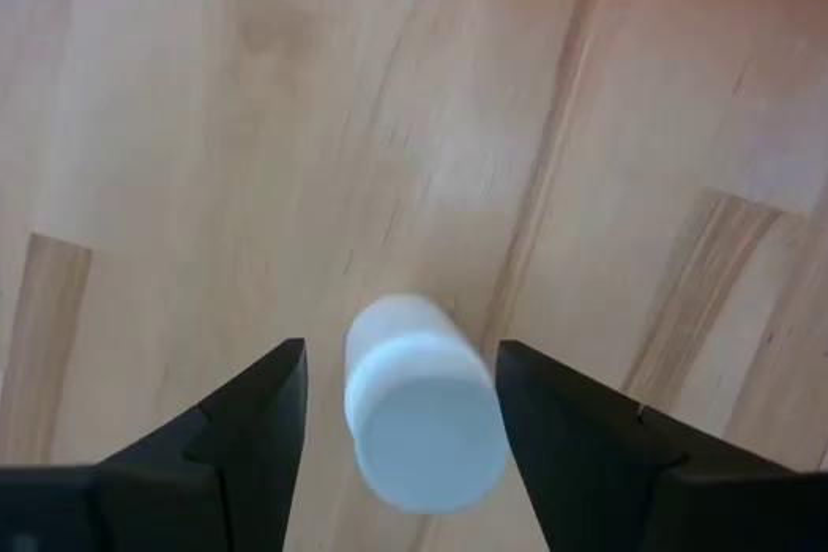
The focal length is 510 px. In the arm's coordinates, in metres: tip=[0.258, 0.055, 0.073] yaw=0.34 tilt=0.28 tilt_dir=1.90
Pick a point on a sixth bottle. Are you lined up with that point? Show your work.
Sixth bottle: pixel (425, 402)
Where the gripper would land: (401, 353)
Gap right in the image ≈ 0.005 m
Gap up in the image ≈ -0.009 m
Image right, in the arm's axes = (cos(yaw), sin(yaw)) = (cos(0.34), sin(0.34)) = (0.943, 0.333)
Image up, in the arm's axes = (-sin(yaw), cos(yaw)) = (-0.333, 0.943)
Move = gap right × image right + gap up × image up = 0.005 × (0.943, 0.333) + (-0.009) × (-0.333, 0.943) = (0.008, -0.007) m
Goal = tip + move = (0.258, 0.055) + (0.008, -0.007) = (0.266, 0.048) m
Length of the move = √(0.008² + (-0.007)²) = 0.011 m
Lined up (within 0.02 m)? 0.011 < 0.02, so yes
